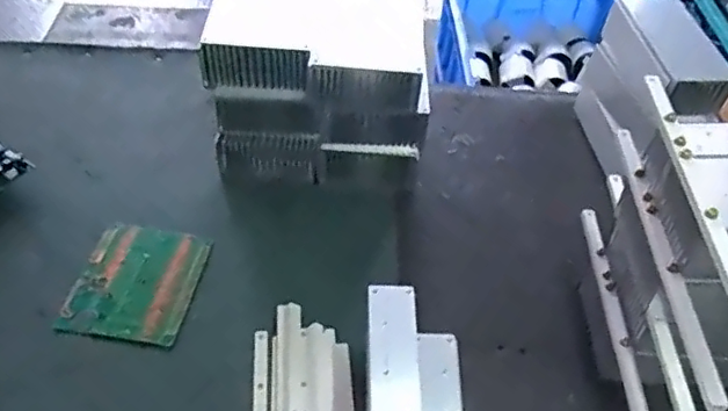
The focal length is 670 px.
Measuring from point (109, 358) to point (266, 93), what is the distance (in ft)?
1.097

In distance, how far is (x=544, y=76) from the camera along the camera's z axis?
1.615m

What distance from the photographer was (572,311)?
29.29 inches

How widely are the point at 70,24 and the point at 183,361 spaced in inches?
92.54

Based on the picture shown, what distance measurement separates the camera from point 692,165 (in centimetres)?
54.3

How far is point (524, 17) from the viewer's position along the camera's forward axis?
177.7 centimetres

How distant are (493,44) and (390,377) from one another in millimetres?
1381

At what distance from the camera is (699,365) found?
492 millimetres

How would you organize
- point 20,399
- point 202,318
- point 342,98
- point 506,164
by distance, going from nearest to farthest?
1. point 20,399
2. point 202,318
3. point 342,98
4. point 506,164

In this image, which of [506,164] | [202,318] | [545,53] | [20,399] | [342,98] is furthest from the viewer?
[545,53]

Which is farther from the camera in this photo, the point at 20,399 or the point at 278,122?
the point at 278,122

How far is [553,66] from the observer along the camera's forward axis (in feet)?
5.414

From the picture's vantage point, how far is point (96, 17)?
2.639 metres

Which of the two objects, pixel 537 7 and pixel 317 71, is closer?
pixel 317 71

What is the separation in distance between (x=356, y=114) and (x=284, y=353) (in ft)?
0.954

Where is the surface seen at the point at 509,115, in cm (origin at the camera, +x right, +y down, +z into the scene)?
(21.6, -13.4, 100.2)

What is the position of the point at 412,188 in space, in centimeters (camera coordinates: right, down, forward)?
(6.1, -2.1, 84.9)

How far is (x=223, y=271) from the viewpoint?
2.452 ft

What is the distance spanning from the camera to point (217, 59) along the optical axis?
75.7 cm

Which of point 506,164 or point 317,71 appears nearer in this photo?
point 317,71

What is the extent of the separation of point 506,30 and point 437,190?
1054 millimetres

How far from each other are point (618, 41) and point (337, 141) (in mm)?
393

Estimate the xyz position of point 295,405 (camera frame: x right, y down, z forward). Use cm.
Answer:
(-6.4, 18.5, 62.4)
